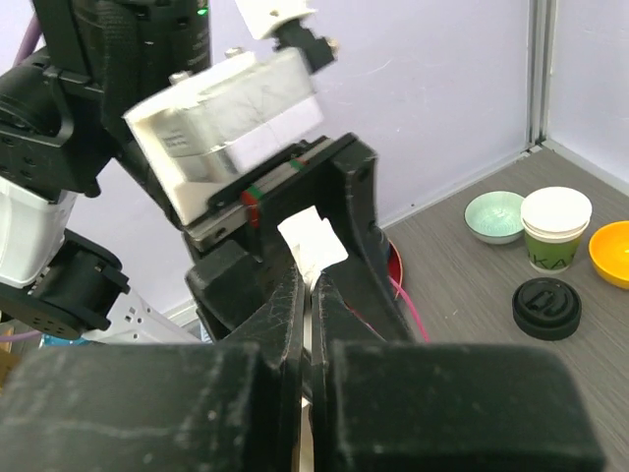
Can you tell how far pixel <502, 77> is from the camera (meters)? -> Its depth is about 0.750 meters.
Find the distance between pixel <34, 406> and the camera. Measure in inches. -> Somewhere near 1.2 inches.
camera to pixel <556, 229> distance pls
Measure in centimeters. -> About 53.7 centimeters.
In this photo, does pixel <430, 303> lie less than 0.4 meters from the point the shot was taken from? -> no
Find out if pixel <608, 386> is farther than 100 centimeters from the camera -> no
